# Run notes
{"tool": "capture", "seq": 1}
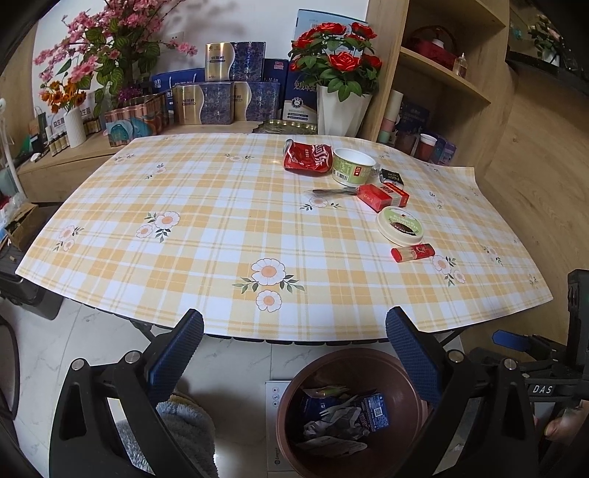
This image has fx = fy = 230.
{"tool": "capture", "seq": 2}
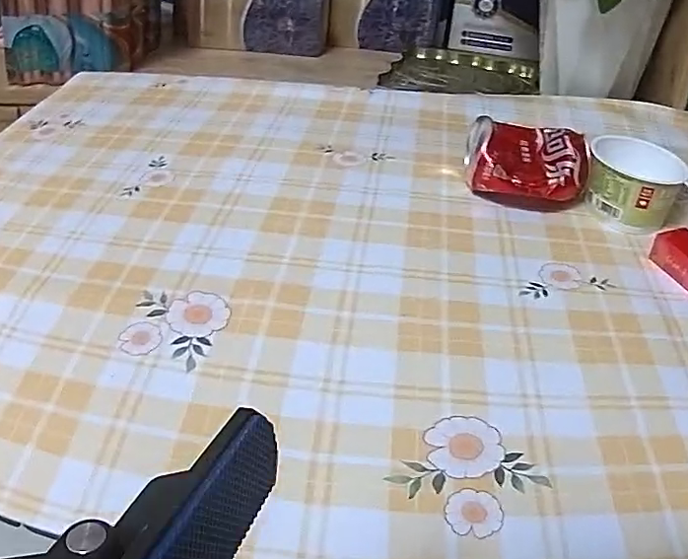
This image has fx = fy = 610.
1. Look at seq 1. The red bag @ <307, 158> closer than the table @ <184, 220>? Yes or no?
no
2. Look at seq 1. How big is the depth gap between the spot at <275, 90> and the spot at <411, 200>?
approx. 25.4 cm
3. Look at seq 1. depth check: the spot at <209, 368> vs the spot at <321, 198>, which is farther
the spot at <209, 368>
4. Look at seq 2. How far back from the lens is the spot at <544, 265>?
approx. 40.9 cm
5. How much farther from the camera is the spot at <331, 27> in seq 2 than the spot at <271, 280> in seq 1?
62.4 cm
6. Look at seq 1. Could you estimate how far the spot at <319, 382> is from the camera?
approx. 40.0 cm
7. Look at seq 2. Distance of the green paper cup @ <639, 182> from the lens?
approx. 41.4 cm
